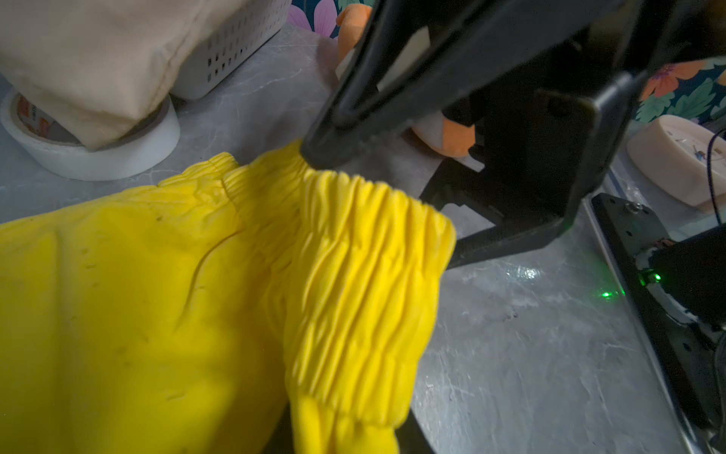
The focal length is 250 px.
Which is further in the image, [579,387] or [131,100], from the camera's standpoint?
[579,387]

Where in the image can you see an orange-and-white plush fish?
(452, 137)

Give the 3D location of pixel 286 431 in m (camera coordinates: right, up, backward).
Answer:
(-0.015, -0.045, -0.061)

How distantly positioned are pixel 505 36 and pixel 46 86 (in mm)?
185

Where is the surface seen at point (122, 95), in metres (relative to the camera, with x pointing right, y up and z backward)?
(-0.108, 0.061, -0.122)

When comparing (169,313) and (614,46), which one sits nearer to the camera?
(614,46)

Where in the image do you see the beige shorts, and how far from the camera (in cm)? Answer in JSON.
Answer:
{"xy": [98, 59], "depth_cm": 11.0}

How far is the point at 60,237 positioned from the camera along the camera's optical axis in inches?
4.98

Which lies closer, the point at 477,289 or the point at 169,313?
the point at 169,313

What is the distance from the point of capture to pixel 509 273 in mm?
209

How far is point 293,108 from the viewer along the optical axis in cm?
25.4

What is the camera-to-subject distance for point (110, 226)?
13.1 cm

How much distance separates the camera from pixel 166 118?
7.32 inches

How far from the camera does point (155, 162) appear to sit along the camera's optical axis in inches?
7.35

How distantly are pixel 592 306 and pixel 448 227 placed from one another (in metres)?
0.227

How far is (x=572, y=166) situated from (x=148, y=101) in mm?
190

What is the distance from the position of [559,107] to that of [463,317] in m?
0.136

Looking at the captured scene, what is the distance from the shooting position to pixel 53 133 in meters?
0.160

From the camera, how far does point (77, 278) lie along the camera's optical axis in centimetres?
11.6
